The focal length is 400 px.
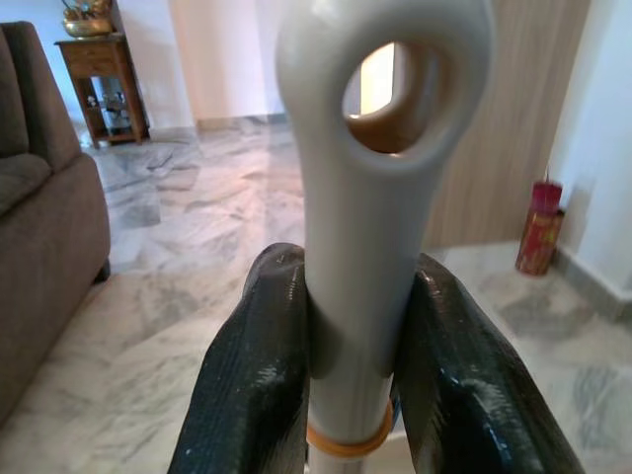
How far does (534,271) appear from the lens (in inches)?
51.13

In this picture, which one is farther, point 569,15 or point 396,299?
point 569,15

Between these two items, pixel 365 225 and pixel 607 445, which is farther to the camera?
pixel 607 445

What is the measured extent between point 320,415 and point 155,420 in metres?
1.003

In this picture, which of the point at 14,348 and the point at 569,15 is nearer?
the point at 14,348

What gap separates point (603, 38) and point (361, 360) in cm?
135.2

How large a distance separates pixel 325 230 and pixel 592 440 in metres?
1.077

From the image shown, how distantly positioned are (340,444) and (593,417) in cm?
106.4

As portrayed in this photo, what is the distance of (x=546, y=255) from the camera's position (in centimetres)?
126.8

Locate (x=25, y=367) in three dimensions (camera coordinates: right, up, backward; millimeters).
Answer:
(-678, -298, -911)

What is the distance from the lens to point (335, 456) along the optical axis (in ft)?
0.316

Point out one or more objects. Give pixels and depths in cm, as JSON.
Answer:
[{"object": "pale grey broom handle", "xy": [360, 197], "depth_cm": 6.0}]

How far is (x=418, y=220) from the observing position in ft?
0.214

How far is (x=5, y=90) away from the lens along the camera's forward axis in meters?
0.943

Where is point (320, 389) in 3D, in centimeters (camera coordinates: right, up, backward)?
(0.0, -3.3, -8.7)

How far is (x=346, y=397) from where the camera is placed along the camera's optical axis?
0.283 ft

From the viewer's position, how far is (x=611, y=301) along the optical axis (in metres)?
1.106

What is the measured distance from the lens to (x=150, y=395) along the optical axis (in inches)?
38.90
